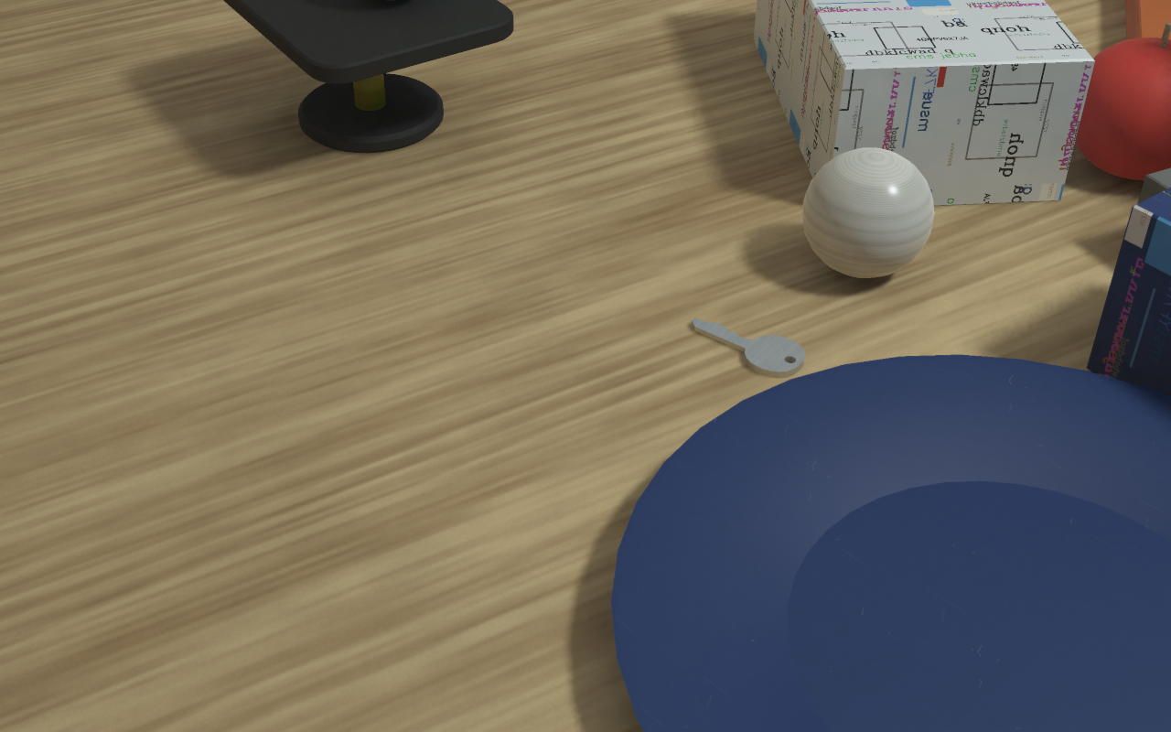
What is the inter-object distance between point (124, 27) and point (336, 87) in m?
0.142

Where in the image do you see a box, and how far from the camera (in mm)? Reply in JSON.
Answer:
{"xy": [933, 89], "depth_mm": 560}

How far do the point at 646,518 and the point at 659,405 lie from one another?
74mm

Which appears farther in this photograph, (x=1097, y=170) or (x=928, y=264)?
(x=1097, y=170)

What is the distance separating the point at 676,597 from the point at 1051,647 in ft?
0.346

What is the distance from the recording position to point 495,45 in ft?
2.330

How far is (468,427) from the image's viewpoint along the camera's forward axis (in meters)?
0.480

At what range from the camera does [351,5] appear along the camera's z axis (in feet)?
1.973

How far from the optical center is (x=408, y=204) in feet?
1.940

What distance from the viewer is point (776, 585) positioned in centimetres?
41.7

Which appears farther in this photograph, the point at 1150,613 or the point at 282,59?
the point at 282,59

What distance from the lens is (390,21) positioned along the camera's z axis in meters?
0.590

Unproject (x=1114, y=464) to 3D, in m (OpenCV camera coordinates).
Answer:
(0.167, 0.031, 0.454)

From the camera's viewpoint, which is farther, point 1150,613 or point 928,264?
point 928,264

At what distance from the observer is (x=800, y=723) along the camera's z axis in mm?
376

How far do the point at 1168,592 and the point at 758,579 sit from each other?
12.0 cm

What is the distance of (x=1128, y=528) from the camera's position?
439mm

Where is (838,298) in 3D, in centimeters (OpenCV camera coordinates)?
(9.5, -2.5, 54.1)
